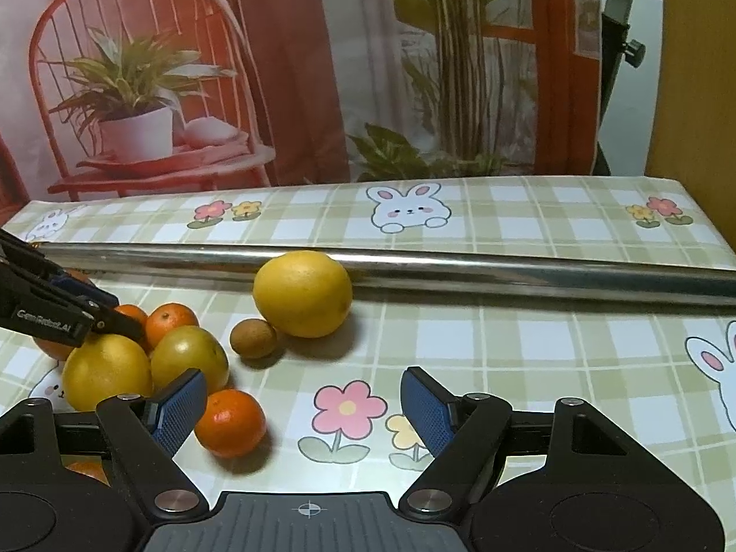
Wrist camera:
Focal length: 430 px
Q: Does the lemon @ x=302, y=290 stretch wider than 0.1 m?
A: No.
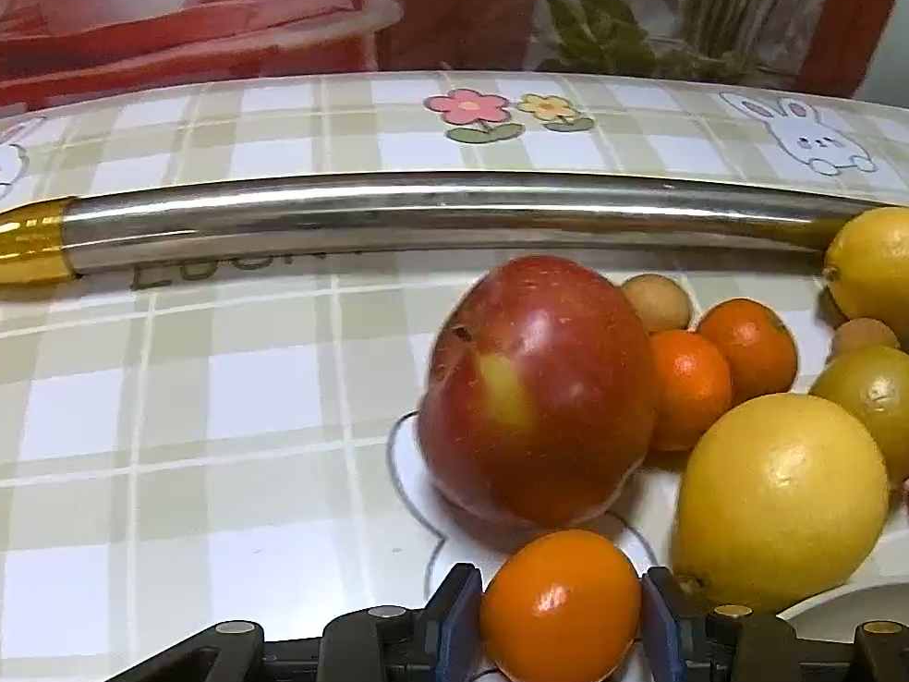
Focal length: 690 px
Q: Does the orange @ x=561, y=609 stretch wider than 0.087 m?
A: No.
